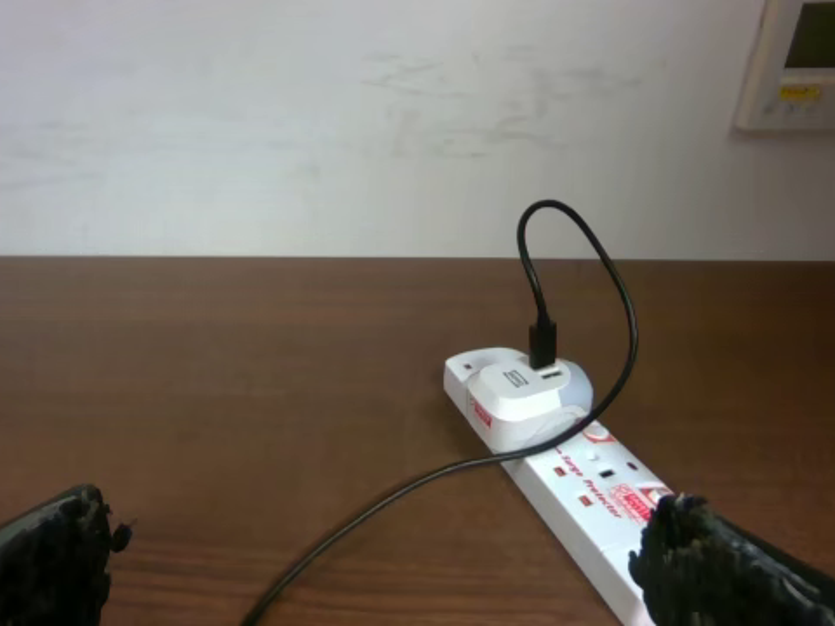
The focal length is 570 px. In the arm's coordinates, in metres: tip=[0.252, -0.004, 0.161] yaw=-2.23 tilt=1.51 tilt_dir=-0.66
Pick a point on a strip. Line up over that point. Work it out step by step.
Strip: at (571, 473)
Where the gripper would land: below the picture
Gap right in the picture ~ 0.098 m
Gap up in the picture ~ 0.163 m
Picture right, in the arm's axes = (cos(yaw), sin(yaw)) = (cos(-2.23), sin(-2.23)) = (-0.612, -0.790)
Picture up, in the arm's axes = (-sin(yaw), cos(yaw)) = (0.790, -0.612)
Move = gap right * picture right + gap up * picture up = 0.098 * (-0.612, -0.790) + 0.163 * (0.790, -0.612) = (0.069, -0.177) m
New position = tip + move = (0.252, -0.004) + (0.069, -0.177) = (0.321, -0.181) m
Length of the move = sqrt(0.069**2 + (-0.177)**2) = 0.190 m
Lined up before moving (within 0.02 m)? 0.190 >= 0.02, so no
